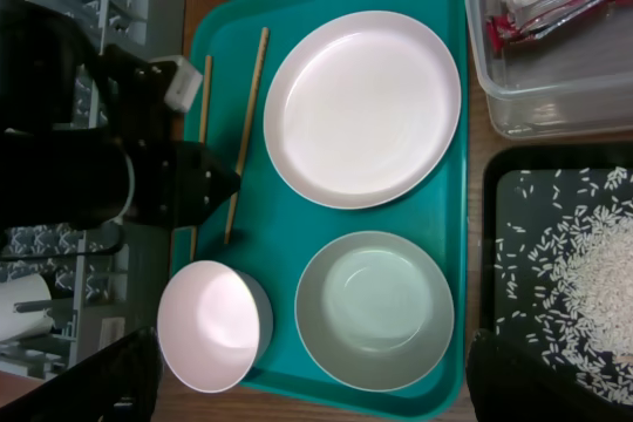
Taken left-right from the claw, the teal tray @ <285, 226> is located 1.1 inches to the left.
Taken left-right from the claw, the white plate @ <363, 100> is located 1.9 inches to the right.
In camera coordinates, the teal tray @ <285, 226> has a depth of 15.3 inches.
Along where the gripper points, the separation between its tips and the white plate @ <363, 100> is 11.9 inches.
The tool-frame vertical offset from the gripper line to the white plate @ <363, 100> comes out to 0.6 inches up.
